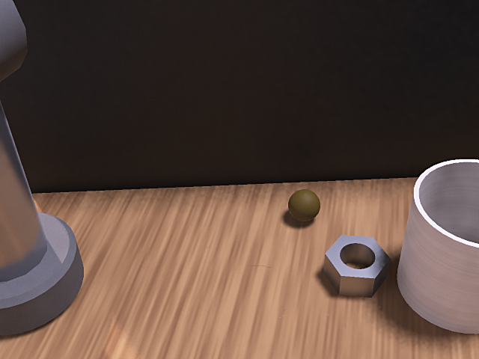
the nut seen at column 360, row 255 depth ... 44cm
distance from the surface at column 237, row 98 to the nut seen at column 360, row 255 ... 15cm
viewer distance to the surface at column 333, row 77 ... 45cm
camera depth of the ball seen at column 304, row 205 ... 46cm
